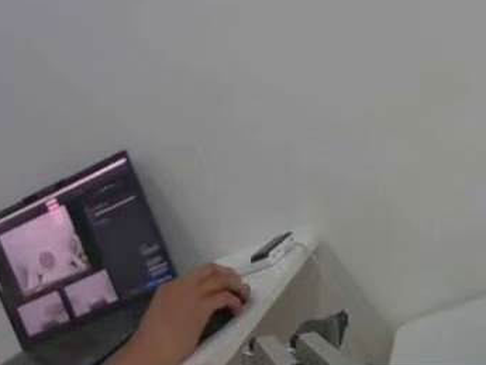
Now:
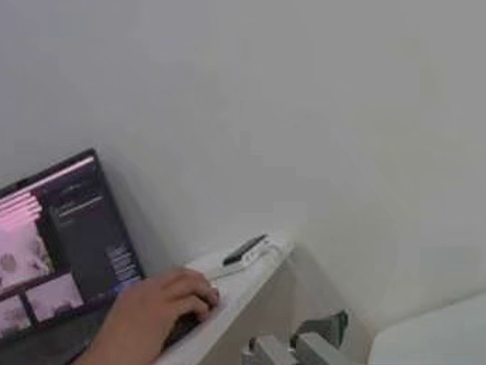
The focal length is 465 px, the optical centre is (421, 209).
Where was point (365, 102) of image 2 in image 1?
[387, 102]
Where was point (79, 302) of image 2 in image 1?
[114, 297]
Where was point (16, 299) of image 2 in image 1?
[55, 295]
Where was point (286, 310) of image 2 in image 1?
[312, 306]
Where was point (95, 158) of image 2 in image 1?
[127, 159]
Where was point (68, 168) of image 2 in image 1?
[101, 170]
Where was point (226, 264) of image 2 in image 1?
[254, 260]
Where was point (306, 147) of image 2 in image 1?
[329, 147]
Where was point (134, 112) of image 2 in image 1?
[164, 114]
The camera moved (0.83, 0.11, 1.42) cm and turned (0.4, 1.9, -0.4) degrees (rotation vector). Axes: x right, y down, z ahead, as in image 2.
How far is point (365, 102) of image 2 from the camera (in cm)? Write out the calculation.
In image 1: (387, 102)
Lens distortion: small
With the camera's turn undone = (387, 102) rotated by (-0.4, -1.9, 0.4) degrees = (372, 105)
Shift in x = 372 - 365 = 7 px, too small to triangulate
Estimated depth ≈ 67.7 cm
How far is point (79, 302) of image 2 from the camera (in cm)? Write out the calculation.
In image 1: (114, 297)
Lens distortion: too large to triangulate
Estimated depth ≈ 75.0 cm
